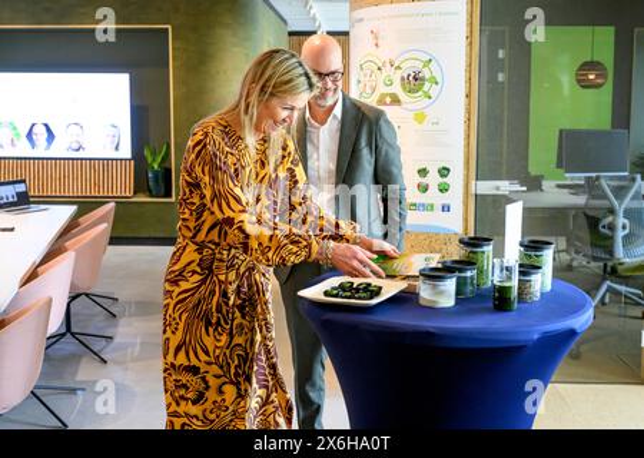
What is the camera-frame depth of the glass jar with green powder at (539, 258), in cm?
232.4
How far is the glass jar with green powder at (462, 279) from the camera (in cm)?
224.0
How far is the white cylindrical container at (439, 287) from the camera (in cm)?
212.5
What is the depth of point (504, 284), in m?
2.096
